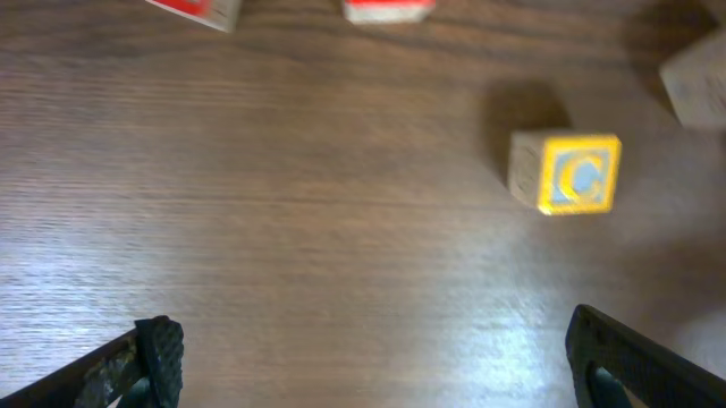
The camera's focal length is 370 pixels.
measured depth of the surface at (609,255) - 191 millimeters
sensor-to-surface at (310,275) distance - 188 millimeters
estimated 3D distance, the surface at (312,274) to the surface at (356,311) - 31 millimeters
